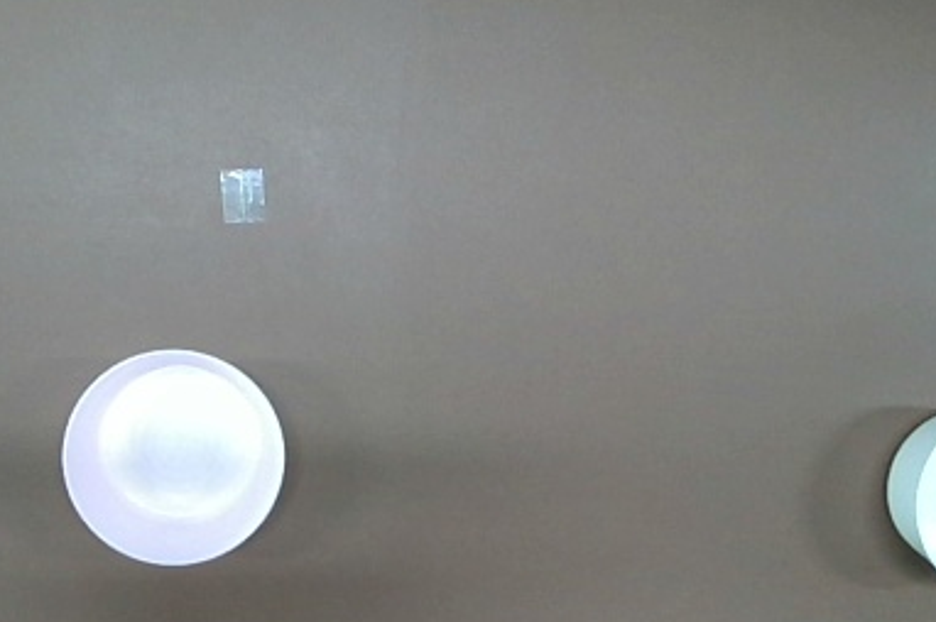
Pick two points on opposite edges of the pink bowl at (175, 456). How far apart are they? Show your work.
True span: about 12.0 cm
Edges: (95, 379), (251, 535)
Span in the image = sqrt((251 - 95)^2 + (535 - 379)^2) = 221 px
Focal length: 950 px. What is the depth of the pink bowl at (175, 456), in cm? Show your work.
Depth = focal length * true span / span in the image = 950 * 12.0 / 221 = 51.6 cm
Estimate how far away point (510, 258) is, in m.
0.565
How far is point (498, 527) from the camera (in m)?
0.582
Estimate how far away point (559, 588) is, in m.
0.590
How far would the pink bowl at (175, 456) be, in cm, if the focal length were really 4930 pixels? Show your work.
Depth = focal length * true span / span in the image = 4930 * 12.0 / 221 = 267.7 cm
